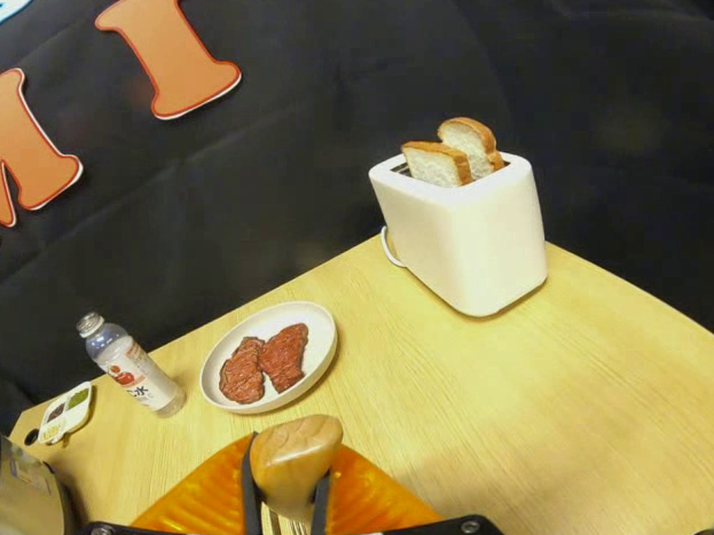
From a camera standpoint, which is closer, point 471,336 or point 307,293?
point 471,336

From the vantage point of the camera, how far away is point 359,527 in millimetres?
77

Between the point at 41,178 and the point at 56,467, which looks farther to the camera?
the point at 41,178

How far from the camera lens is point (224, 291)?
2.173 feet

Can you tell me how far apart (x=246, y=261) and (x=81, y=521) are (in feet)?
1.864

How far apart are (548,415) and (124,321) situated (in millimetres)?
723

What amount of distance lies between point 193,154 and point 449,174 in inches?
16.53

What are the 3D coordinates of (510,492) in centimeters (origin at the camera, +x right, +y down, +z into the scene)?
(12.7, 18.4, 21.0)

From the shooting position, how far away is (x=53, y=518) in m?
0.203

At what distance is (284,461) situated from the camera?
99 mm

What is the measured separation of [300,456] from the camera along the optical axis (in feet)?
0.333

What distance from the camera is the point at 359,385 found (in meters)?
0.380

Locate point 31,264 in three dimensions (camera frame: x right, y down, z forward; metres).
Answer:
(-0.609, -0.012, 0.494)

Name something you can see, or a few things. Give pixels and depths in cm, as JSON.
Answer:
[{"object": "small bottle", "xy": [128, 377], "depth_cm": 38.4}, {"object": "wooden table", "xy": [575, 406], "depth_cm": 25.2}, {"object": "white toaster", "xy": [461, 228], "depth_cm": 33.3}, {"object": "little sauce dish", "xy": [65, 411], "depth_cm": 49.4}, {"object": "chopstick holder", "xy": [296, 464], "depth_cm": 10.0}]

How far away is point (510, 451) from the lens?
24.3 centimetres

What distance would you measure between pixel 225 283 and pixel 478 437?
54.0cm

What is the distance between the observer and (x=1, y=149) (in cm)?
38.1

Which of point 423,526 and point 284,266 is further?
point 284,266
